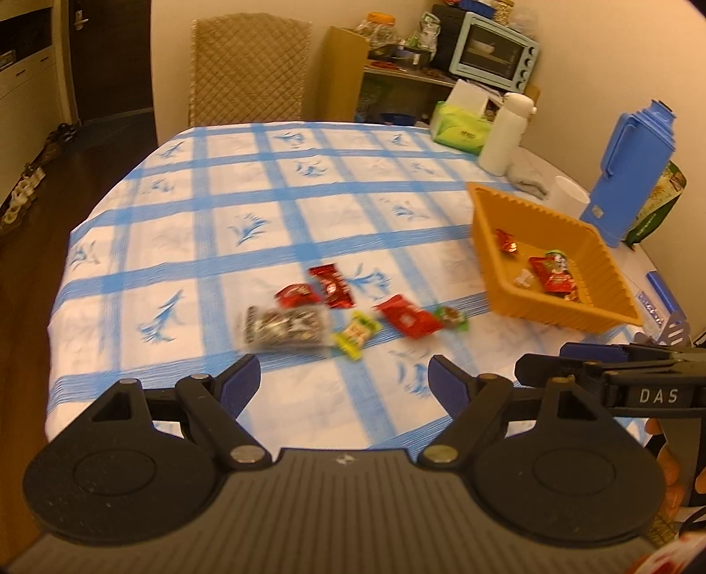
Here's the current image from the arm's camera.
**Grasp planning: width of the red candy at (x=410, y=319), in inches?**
Roughly 1.1 inches

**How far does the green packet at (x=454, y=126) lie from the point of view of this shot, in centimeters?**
Roughly 64.9 centimeters

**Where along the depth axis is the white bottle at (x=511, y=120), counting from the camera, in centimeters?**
Roughly 54.6 centimeters

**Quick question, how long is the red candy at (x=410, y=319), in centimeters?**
Roughly 5.8 centimeters

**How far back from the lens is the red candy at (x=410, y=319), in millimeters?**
Roughly 311 millimeters

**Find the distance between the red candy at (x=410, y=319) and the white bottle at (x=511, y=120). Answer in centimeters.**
Roughly 50.7 centimeters

